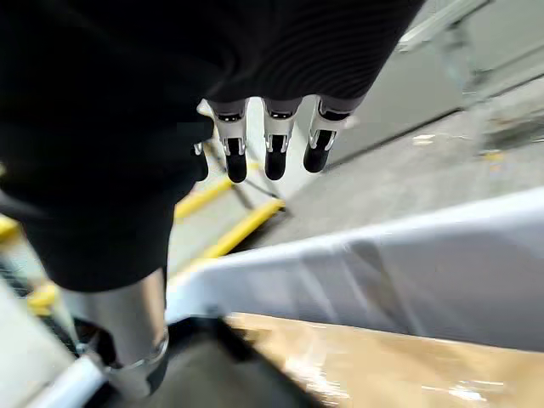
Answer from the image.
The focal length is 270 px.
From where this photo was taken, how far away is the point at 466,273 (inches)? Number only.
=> 5.4
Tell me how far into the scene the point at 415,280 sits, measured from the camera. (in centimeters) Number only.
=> 15.9
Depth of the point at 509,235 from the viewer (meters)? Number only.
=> 0.119
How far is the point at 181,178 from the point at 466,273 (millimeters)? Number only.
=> 150
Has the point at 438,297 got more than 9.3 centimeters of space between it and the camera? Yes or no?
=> yes
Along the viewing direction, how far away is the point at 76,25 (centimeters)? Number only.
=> 4.0
